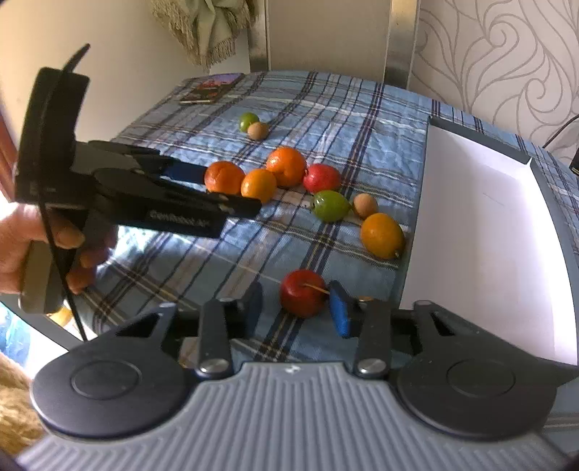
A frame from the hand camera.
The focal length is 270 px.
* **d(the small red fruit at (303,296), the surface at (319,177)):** 119 millimetres
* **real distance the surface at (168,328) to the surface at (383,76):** 595 millimetres
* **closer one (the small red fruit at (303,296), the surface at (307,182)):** The small red fruit at (303,296)
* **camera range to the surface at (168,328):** 69 millimetres
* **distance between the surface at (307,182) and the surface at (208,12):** 504 millimetres
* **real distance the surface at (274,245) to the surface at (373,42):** 497 millimetres
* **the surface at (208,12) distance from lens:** 432 millimetres
